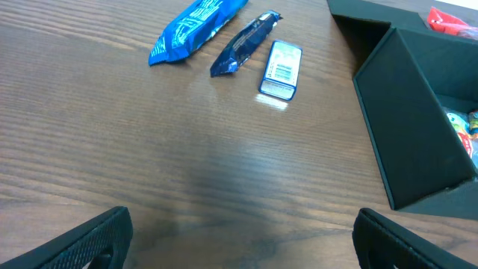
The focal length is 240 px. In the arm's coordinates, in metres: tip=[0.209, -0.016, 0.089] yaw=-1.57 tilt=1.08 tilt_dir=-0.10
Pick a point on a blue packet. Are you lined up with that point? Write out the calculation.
Blue packet: pixel (205, 17)
Going straight down, the gripper lands at: (212, 258)
Offset right in the image: about -0.030 m
Offset up in the image: about 0.241 m
Image right, in the arm's axes = (cos(yaw), sin(yaw)) = (cos(-1.57), sin(-1.57)) = (0.001, -1.000)
Image up, in the arm's axes = (-sin(yaw), cos(yaw)) = (1.000, 0.001)
Move = offset right * image right + offset up * image up = -0.030 * (0.001, -1.000) + 0.241 * (1.000, 0.001) = (0.241, 0.030) m
New position = tip + move = (0.209, -0.016) + (0.241, 0.030) = (0.450, 0.014) m
Length of the move = sqrt(0.241^2 + 0.030^2) = 0.243 m
Lined up (within 0.02 m)? 0.243 >= 0.02, so no
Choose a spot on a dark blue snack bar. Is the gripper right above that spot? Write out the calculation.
Dark blue snack bar: pixel (241, 47)
Going straight down, the gripper lands at: (212, 258)
Offset right in the image: about 0.015 m
Offset up in the image: about 0.215 m
Image right, in the arm's axes = (cos(yaw), sin(yaw)) = (cos(-1.57), sin(-1.57)) = (0.001, -1.000)
Image up, in the arm's axes = (-sin(yaw), cos(yaw)) = (1.000, 0.001)
Move = offset right * image right + offset up * image up = 0.015 * (0.001, -1.000) + 0.215 * (1.000, 0.001) = (0.215, -0.015) m
New position = tip + move = (0.209, -0.016) + (0.215, -0.015) = (0.424, -0.031) m
Length of the move = sqrt(0.215^2 + (-0.015)^2) = 0.216 m
Lined up (within 0.02 m)? 0.216 >= 0.02, so no
